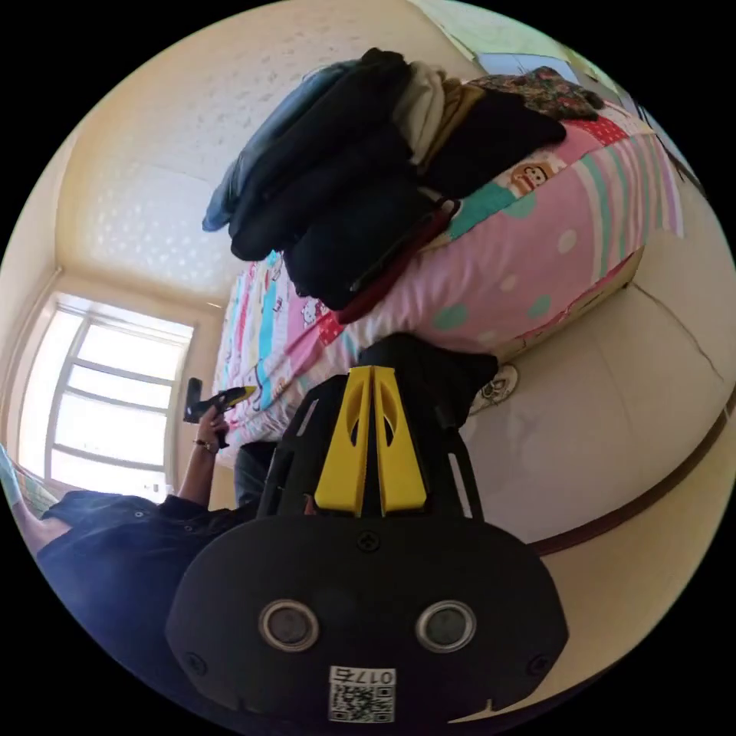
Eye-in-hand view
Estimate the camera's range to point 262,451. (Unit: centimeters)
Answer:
About 65.3 centimeters.
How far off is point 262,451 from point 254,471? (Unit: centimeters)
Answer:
Approximately 7.9 centimeters.
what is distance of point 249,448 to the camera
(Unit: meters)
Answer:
Somewhere near 0.671 meters.
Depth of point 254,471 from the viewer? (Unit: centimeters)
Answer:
About 58.9 centimeters from the camera.
